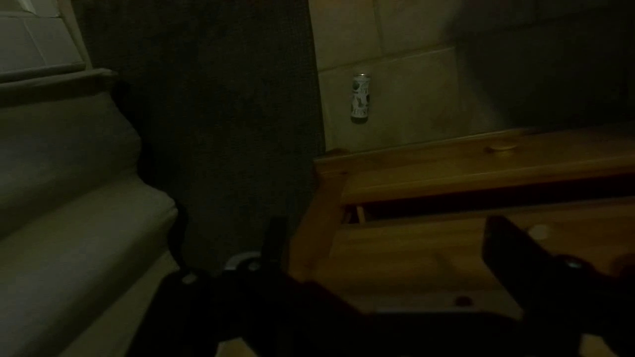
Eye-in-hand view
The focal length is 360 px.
If you measured from the camera, would the point at 214,257 or the can at pixel 360,98 be closer?
Of the point at 214,257 and the can at pixel 360,98, the shallower in depth is the can at pixel 360,98.
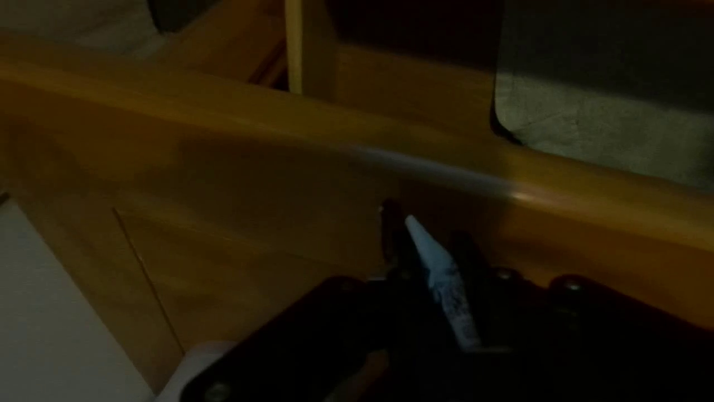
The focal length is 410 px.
If you measured from the camera, would the point at 252,86 or the white-blue packet at pixel 447,280 be closer?
Of the point at 252,86 and the white-blue packet at pixel 447,280, the shallower in depth is the white-blue packet at pixel 447,280.
